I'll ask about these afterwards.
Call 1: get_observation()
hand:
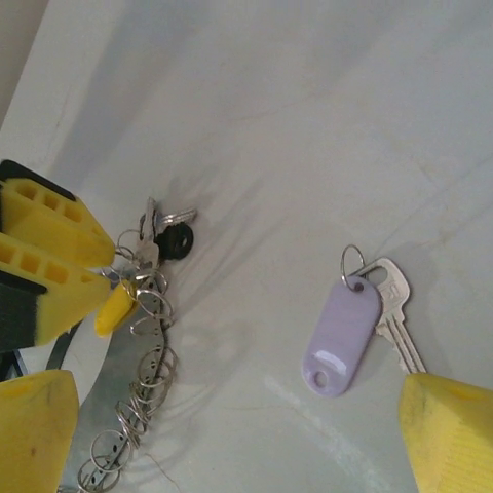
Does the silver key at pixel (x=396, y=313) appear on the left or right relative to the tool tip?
right
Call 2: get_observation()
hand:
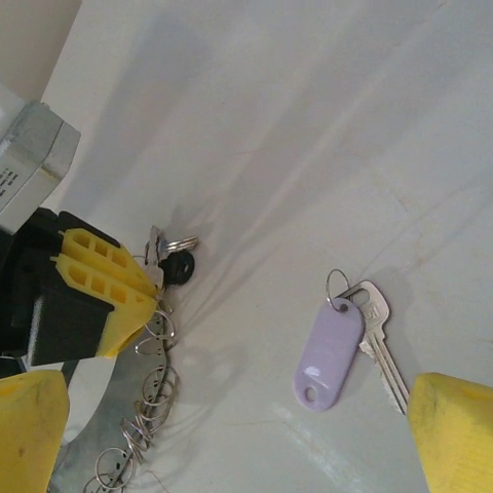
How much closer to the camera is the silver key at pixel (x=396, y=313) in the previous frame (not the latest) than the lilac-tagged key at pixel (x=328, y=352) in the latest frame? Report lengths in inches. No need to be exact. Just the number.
1
